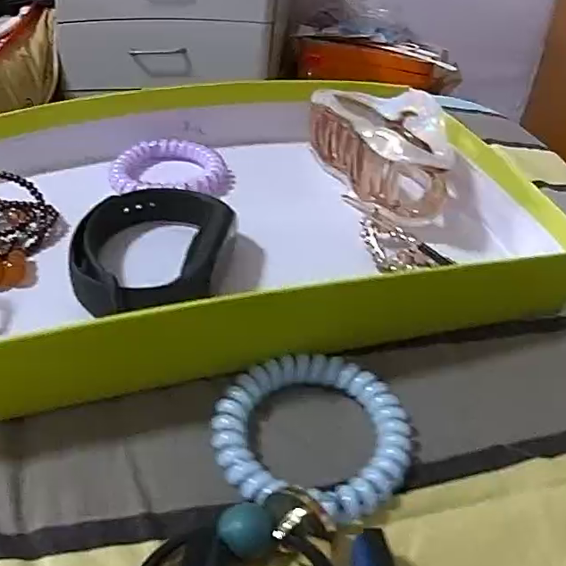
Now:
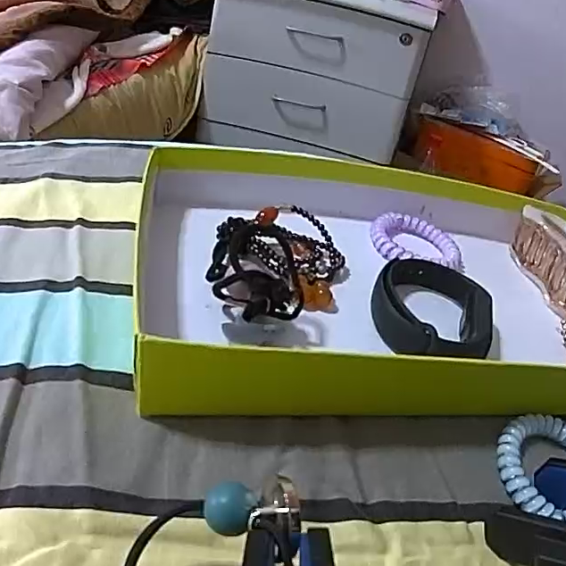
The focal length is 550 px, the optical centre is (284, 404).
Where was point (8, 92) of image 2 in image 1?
out of view
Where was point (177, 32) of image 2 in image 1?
[26, 11]
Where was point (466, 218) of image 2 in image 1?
[247, 123]
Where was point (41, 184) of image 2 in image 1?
out of view
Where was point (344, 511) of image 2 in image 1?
out of view
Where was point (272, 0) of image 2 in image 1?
out of view
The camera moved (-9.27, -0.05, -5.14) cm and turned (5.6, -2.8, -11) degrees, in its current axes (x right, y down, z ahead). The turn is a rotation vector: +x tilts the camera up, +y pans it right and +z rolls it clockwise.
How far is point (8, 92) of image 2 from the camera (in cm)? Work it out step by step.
Match in image 1: out of view, so can't triangulate
Depth ~ 50.6 cm
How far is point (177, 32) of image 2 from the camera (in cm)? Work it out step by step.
Match in image 1: (26, 11)
Lens distortion: too large to triangulate
Depth ~ 87.8 cm
